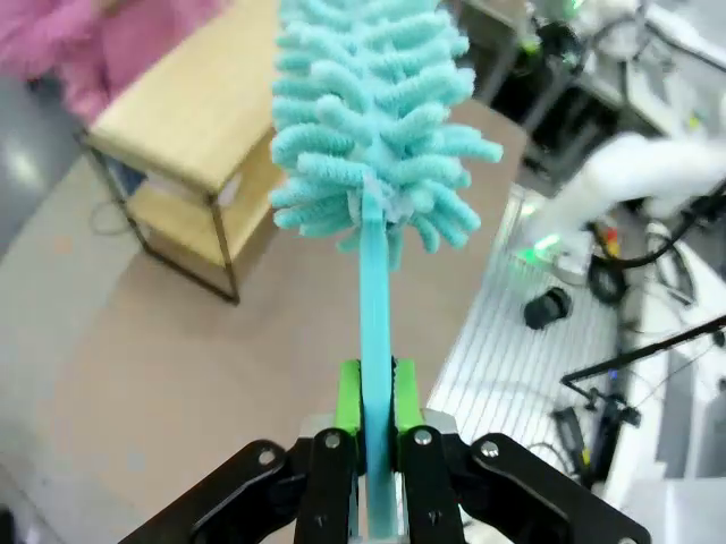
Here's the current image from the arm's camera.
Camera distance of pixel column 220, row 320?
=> The depth is 68.0 cm.
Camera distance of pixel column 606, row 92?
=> The depth is 160.0 cm.
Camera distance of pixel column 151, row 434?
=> The depth is 57.9 cm.
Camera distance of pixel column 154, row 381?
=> The depth is 61.4 cm.
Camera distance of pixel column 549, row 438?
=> The depth is 87.0 cm.
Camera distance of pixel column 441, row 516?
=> The depth is 7.7 cm.
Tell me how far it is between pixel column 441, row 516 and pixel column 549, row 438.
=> I'd say 96.2 cm.
